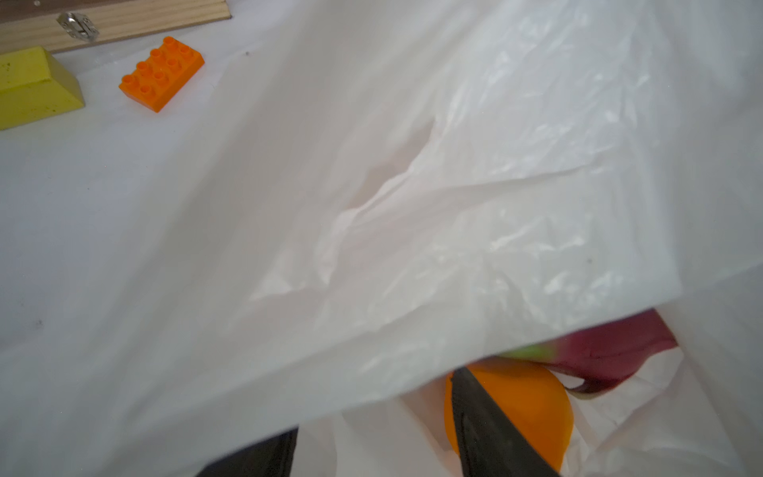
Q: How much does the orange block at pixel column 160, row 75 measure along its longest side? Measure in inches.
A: 2.5 inches
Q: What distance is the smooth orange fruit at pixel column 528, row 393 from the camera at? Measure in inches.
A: 5.8 inches
